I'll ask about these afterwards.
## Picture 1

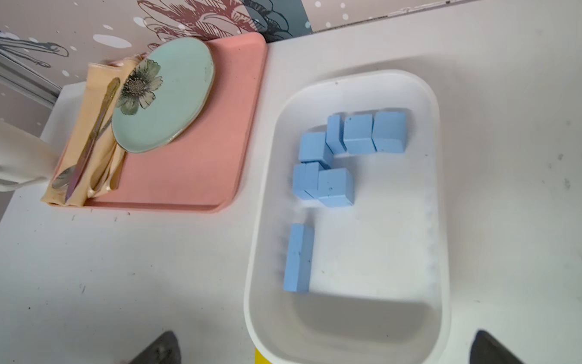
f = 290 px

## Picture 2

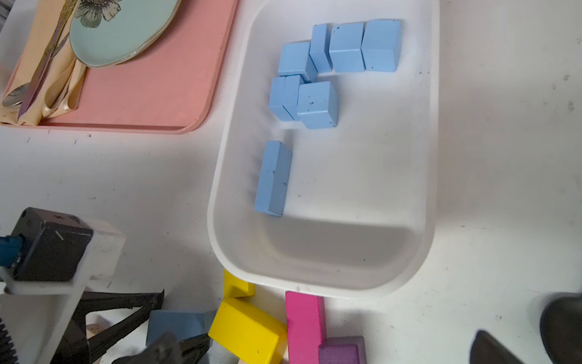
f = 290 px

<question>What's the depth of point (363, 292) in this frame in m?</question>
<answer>0.172 metres</answer>
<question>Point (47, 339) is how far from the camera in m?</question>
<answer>0.191 metres</answer>
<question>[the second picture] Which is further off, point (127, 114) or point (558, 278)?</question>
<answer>point (127, 114)</answer>
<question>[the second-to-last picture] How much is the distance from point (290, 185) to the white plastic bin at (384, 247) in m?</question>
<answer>0.117 metres</answer>
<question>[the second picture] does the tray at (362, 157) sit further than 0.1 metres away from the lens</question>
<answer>yes</answer>
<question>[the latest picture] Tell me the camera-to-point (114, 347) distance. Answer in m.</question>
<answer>0.313 metres</answer>
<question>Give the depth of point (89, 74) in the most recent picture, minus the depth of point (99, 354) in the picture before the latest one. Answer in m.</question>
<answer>0.059 metres</answer>
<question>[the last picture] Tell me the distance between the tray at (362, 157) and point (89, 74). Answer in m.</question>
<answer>0.416 metres</answer>
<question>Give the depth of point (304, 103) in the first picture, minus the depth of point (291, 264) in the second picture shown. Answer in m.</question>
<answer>0.061 metres</answer>
